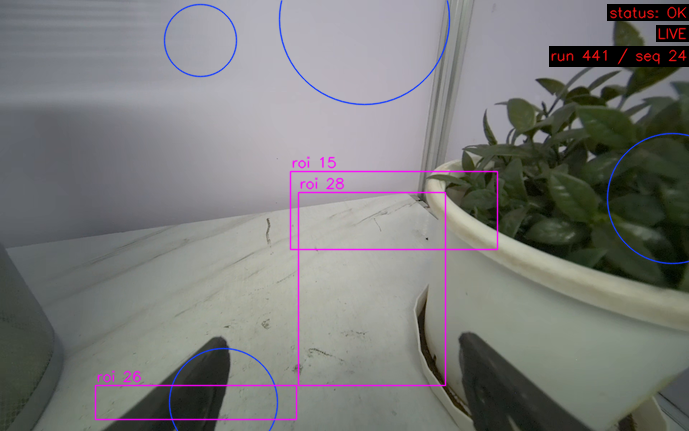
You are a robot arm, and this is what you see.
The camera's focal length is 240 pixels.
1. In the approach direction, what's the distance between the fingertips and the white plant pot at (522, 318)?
2.2 cm
